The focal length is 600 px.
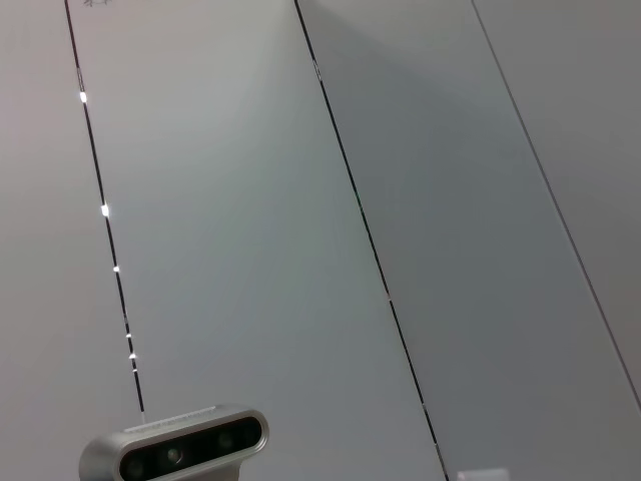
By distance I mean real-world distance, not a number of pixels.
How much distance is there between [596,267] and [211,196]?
56.7 cm

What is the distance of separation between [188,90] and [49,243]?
1.069 ft

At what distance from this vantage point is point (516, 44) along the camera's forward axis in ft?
2.090

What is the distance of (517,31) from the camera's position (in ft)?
2.081

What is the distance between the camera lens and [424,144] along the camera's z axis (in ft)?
2.672

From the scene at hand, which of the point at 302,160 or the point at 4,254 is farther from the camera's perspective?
the point at 302,160

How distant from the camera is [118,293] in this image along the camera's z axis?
0.849 meters

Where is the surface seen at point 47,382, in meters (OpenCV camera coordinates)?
(-0.359, 0.180, 0.786)

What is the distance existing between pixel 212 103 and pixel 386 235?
0.356 m

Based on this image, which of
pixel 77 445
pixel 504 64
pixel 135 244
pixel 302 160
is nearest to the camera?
pixel 504 64

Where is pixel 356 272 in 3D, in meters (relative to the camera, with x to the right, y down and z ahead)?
(0.046, 0.048, 0.966)

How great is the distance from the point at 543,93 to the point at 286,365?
1.662 ft

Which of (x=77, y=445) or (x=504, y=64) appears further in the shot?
(x=77, y=445)

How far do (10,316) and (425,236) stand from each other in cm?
56.2

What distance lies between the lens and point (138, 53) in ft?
3.227

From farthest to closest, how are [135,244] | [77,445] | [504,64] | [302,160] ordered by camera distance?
[302,160] → [135,244] → [77,445] → [504,64]

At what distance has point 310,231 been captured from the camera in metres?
0.966

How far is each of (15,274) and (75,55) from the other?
0.359 m

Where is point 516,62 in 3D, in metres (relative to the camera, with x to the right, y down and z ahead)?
(0.198, -0.188, 0.641)

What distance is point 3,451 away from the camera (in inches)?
29.40

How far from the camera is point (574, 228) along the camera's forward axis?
0.604 metres

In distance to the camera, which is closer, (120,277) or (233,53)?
(120,277)

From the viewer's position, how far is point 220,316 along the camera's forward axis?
0.880m
